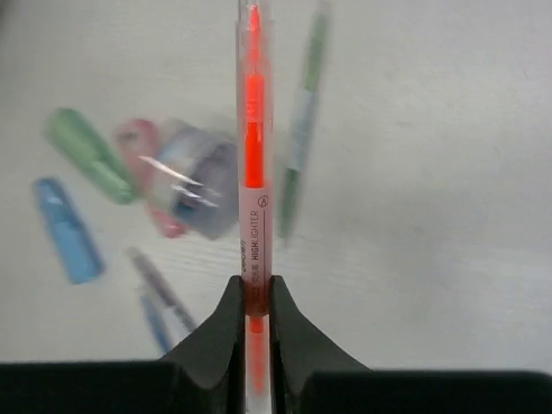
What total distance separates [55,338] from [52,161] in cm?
14.4

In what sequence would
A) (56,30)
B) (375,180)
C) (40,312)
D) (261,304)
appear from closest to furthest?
(261,304) → (375,180) → (56,30) → (40,312)

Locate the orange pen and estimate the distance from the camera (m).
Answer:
(253, 148), 0.125 m

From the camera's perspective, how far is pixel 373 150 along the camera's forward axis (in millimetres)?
269

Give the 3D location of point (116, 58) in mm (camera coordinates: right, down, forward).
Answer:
(-112, -104, 309)

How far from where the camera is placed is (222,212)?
24.8 centimetres

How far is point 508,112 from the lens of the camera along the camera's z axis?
0.811ft

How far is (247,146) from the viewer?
126 mm

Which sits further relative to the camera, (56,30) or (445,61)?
(56,30)

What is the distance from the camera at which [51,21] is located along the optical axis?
320 mm

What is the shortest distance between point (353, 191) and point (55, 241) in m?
0.221

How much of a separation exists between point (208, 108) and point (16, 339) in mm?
259

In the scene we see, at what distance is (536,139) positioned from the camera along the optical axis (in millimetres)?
245

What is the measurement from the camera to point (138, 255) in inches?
12.63

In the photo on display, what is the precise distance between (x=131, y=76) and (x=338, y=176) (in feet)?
0.523

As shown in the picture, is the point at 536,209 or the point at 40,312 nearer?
the point at 536,209

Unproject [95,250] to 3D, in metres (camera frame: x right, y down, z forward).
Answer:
(-0.137, 0.033, 0.330)

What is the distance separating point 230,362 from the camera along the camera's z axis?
0.079 metres
